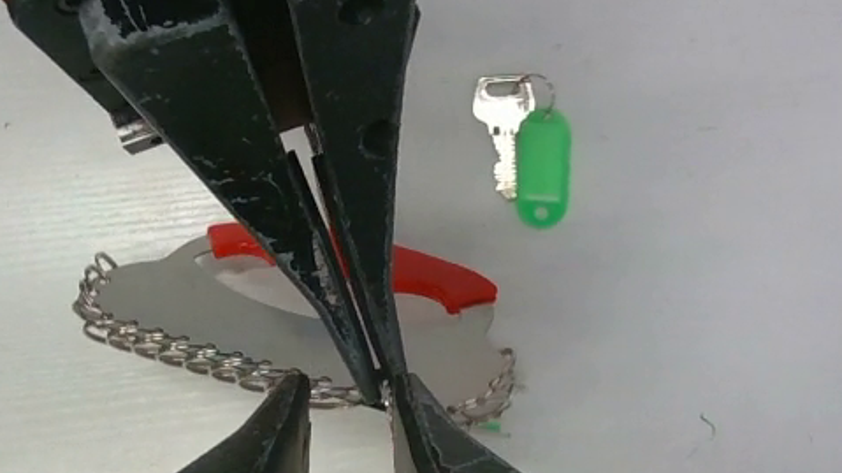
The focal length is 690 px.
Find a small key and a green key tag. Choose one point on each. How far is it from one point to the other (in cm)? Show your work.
Small key: at (503, 95), depth: about 28.3 cm
Green key tag: at (545, 130), depth: about 27.6 cm
Difference across the image: about 2.3 cm
Depth difference = 28.3 - 27.6 = 0.7 cm
Straight-line distance = sqrt(difference across the image^2 + depth difference^2) = sqrt(2.3^2 + 0.7^2) = 2.4 cm
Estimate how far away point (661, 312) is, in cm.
27.6
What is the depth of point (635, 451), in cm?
27.2
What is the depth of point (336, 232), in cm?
15.0
